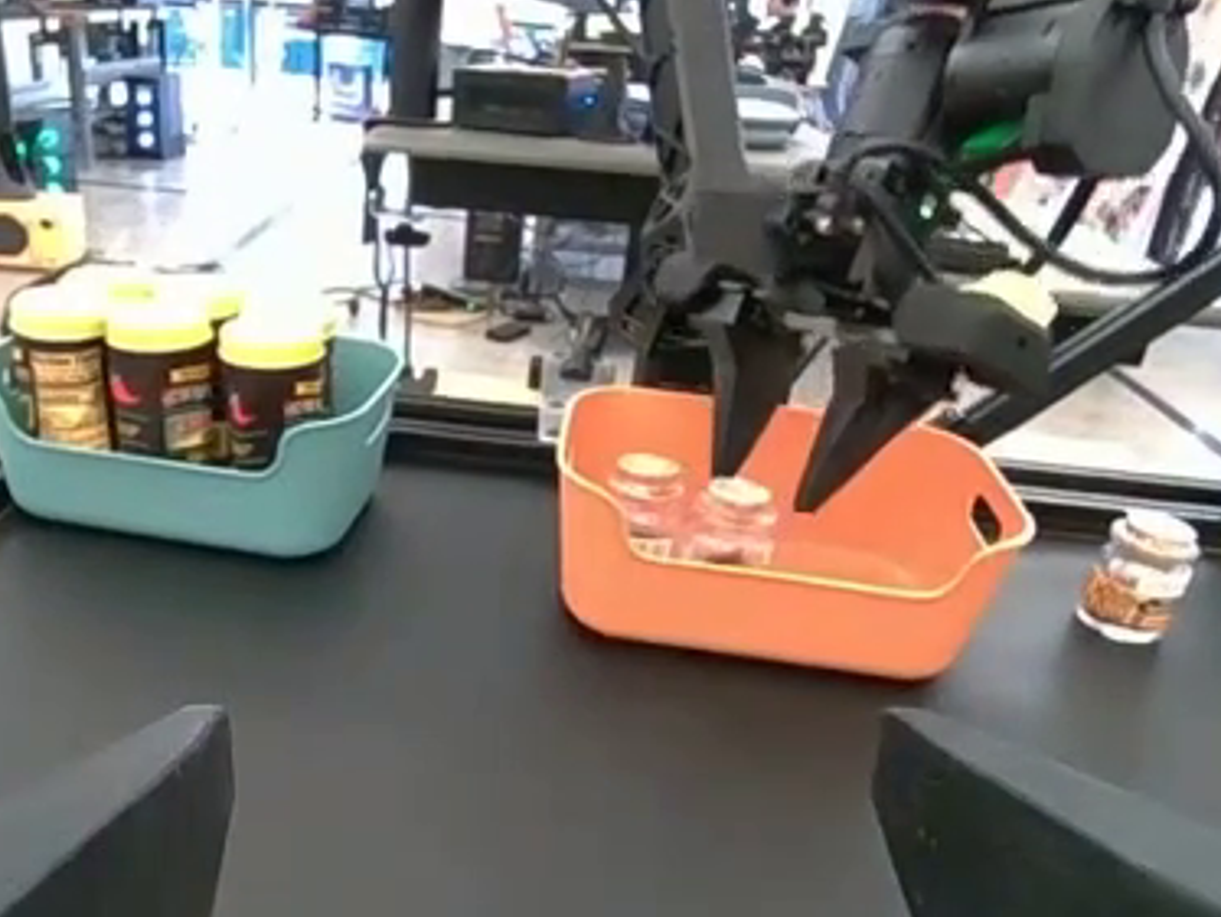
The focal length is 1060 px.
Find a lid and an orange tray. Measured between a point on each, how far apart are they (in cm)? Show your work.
Lid: pixel (50, 314), depth ≈ 51.5 cm
Orange tray: pixel (863, 605), depth ≈ 45.6 cm
Gap in the image plane ≈ 40.0 cm
Depth gap = 51.5 - 45.6 = 5.9 cm
Distance = √(gap in the image plane² + depth gap²) = √(40.0² + 5.9²) = 40.4 cm
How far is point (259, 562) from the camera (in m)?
0.538
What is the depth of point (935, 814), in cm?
9.6
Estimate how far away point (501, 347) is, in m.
3.378
